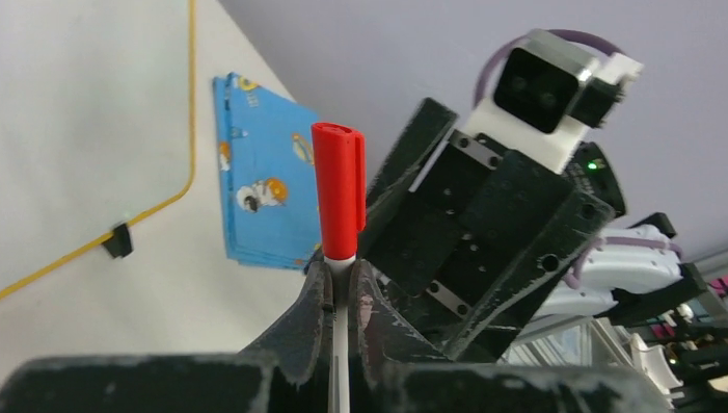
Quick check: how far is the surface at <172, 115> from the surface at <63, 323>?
20 centimeters.

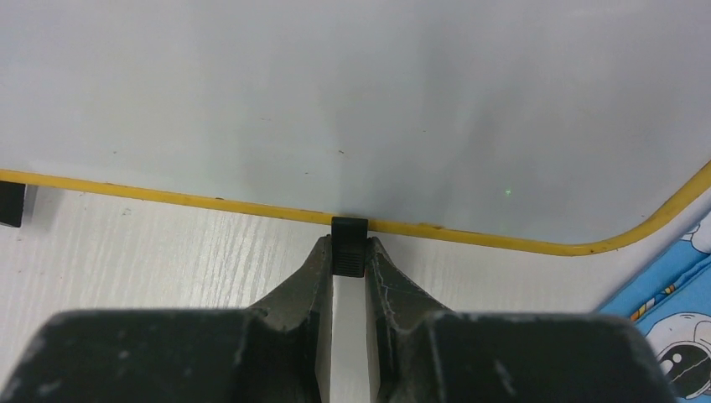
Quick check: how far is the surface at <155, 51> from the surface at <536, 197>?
18 centimeters.

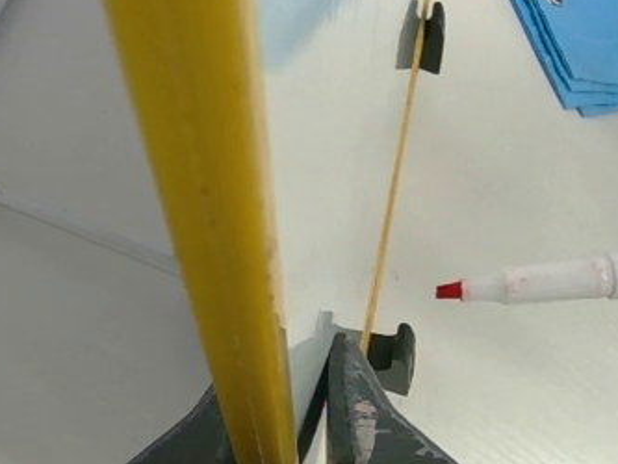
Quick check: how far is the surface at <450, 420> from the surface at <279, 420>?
22 centimeters.

